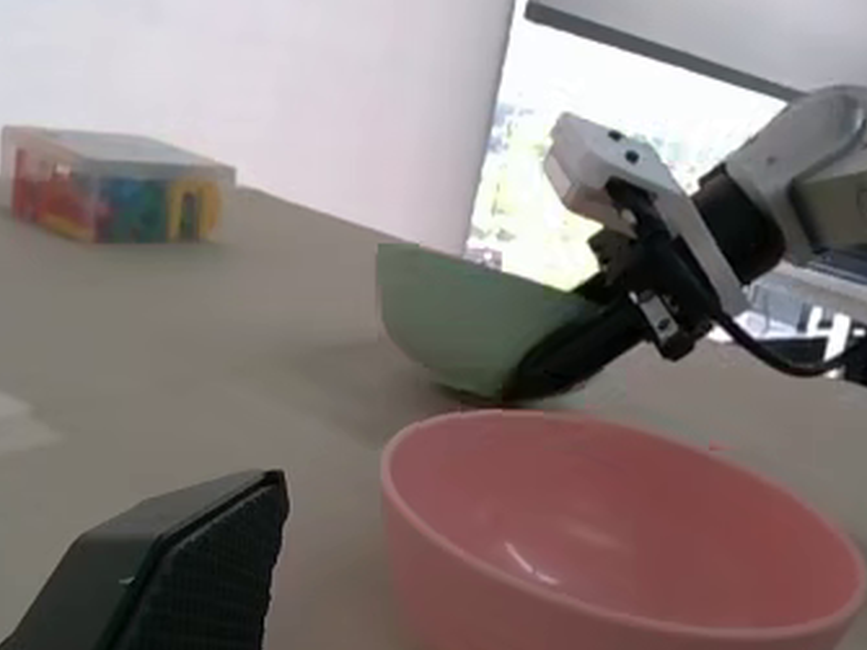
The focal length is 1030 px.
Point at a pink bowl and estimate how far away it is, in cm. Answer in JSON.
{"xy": [609, 581], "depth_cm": 33.6}
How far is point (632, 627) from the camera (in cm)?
22.1
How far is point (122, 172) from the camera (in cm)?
65.7
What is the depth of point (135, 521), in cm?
8.3
